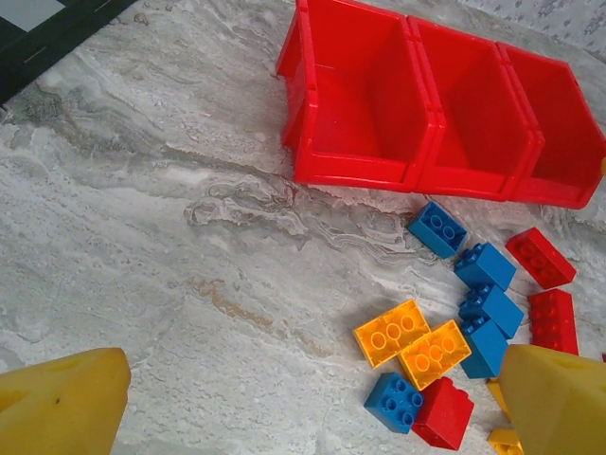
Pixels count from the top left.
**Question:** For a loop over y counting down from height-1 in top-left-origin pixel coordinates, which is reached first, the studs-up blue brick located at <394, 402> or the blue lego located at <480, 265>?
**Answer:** The studs-up blue brick

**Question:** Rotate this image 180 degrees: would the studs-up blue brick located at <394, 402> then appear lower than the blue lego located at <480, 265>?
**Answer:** No

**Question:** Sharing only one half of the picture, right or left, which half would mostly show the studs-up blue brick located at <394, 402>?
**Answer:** Right

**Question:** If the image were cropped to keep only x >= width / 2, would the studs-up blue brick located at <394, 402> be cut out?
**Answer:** No

